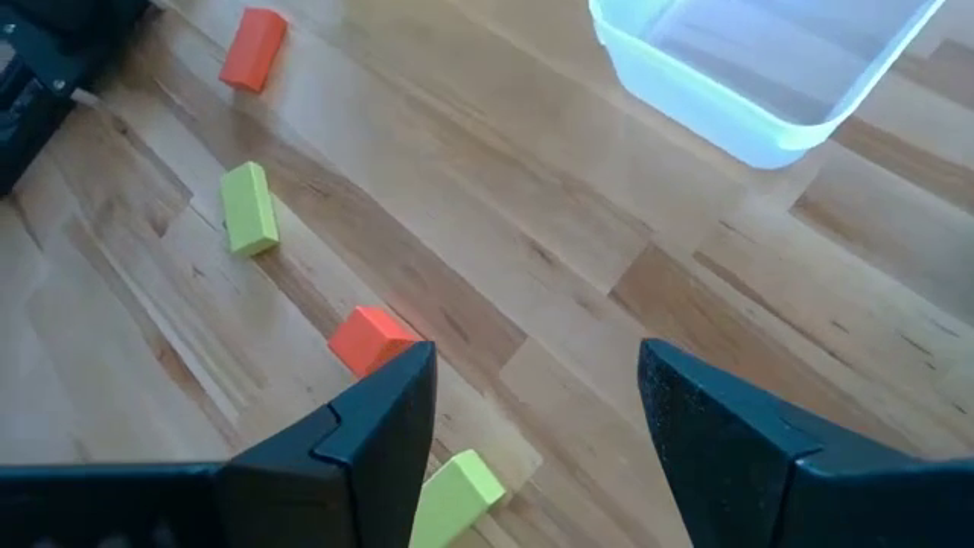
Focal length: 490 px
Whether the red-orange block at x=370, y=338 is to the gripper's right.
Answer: No
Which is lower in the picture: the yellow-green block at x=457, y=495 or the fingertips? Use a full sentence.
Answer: The yellow-green block at x=457, y=495 is lower in the picture.
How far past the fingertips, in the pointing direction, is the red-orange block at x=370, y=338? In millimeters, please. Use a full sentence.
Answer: Looking down the gripper's axis, the fingertips are behind the red-orange block at x=370, y=338 by 150 mm.
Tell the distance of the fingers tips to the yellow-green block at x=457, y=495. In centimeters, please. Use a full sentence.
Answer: From the fingertips, the distance to the yellow-green block at x=457, y=495 comes to 16.7 cm.
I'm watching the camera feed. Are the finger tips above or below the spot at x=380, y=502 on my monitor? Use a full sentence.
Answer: The finger tips appear above the spot at x=380, y=502 in the image.
